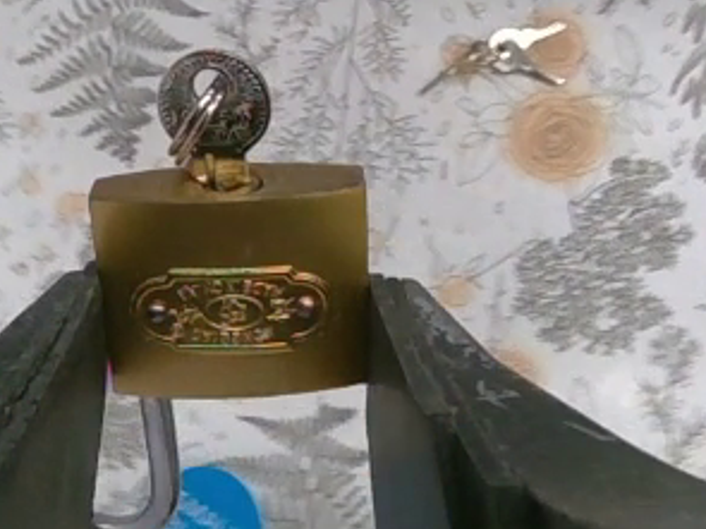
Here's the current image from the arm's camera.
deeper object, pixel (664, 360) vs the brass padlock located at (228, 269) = Pixel (664, 360)
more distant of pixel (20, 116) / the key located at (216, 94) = Pixel (20, 116)
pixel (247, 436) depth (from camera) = 43.2cm
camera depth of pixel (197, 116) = 13.2cm
